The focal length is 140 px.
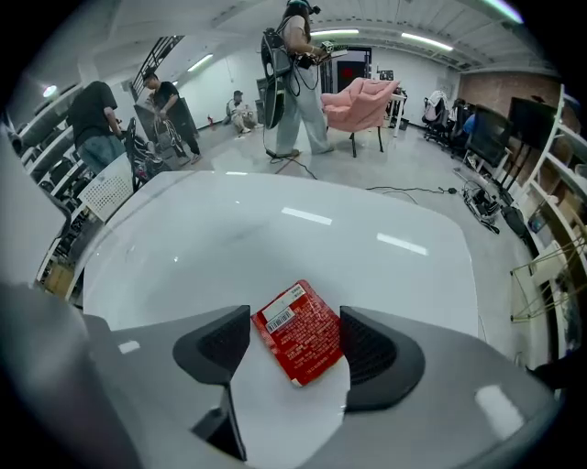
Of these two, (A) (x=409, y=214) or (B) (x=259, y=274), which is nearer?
(B) (x=259, y=274)

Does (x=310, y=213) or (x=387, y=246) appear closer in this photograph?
(x=387, y=246)

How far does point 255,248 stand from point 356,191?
16.3 cm

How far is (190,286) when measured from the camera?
13.1 cm

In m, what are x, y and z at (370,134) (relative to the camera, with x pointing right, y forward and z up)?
(1.284, 1.829, 1.761)

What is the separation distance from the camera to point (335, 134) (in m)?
1.814

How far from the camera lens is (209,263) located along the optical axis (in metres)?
0.147

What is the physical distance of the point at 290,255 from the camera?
14.2cm

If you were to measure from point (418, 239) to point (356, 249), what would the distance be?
0.278ft

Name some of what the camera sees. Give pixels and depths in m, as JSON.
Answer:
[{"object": "red packet", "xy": [297, 331], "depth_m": 0.089}]

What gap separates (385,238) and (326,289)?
0.091 metres

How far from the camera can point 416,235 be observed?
13.6 centimetres

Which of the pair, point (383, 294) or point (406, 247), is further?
point (406, 247)

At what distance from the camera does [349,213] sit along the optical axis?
16.7 cm

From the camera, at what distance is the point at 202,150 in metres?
2.293

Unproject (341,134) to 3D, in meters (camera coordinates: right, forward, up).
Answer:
(0.751, 1.806, 1.641)

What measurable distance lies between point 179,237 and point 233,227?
0.325ft

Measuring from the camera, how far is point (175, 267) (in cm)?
14.9
